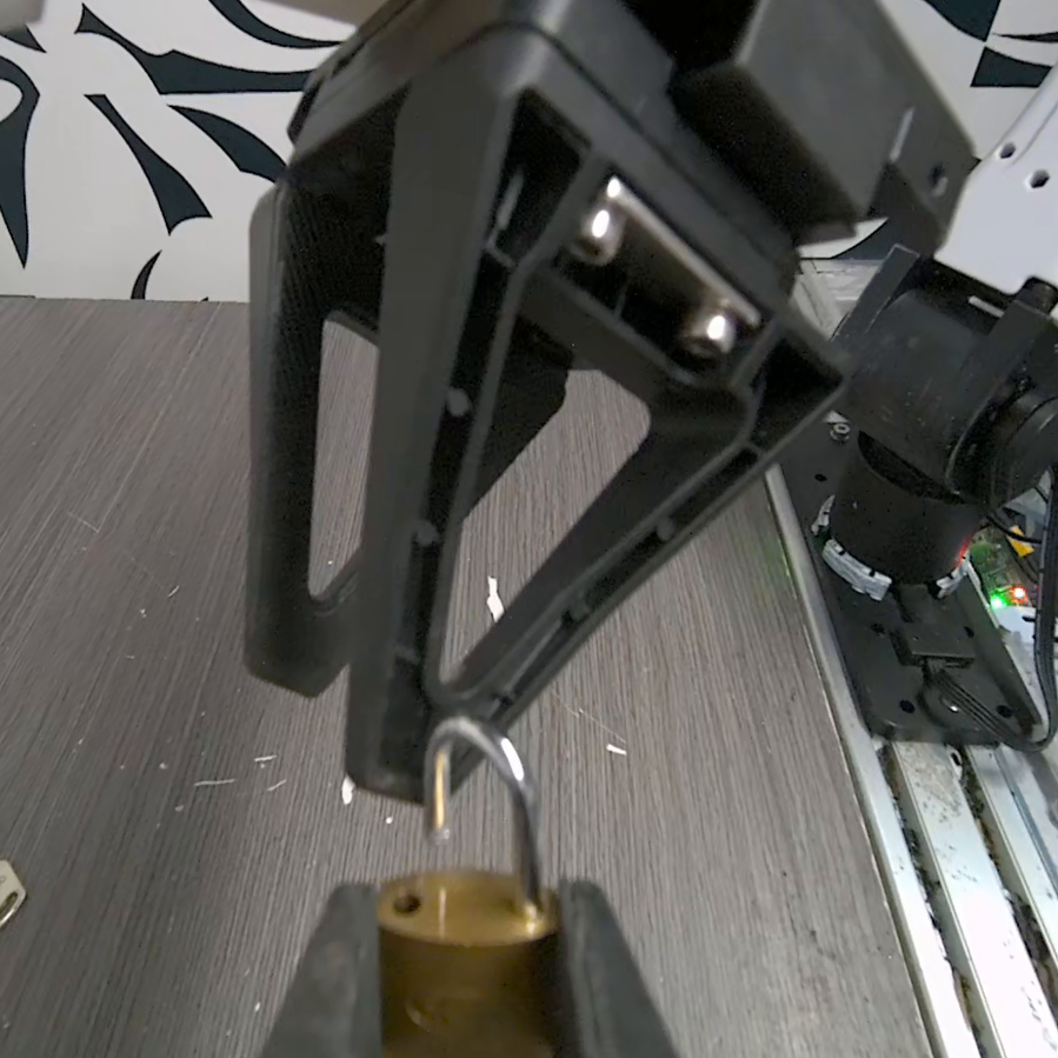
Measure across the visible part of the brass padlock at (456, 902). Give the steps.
Actual size ≈ 2.0 cm
Endpoints: (379, 902), (554, 902)
Size in pixels = 554 − 379 = 175 px
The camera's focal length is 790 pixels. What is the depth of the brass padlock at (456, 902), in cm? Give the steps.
Depth = focal length × actual size ÷ size in pixels = 790 × 2.0 ÷ 175 = 9.0 cm
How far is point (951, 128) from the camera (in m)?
0.100
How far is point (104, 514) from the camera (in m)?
0.454
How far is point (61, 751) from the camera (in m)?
0.347
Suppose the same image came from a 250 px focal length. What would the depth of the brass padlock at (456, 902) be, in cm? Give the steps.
Depth = focal length × actual size ÷ size in pixels = 250 × 2.0 ÷ 175 = 2.9 cm
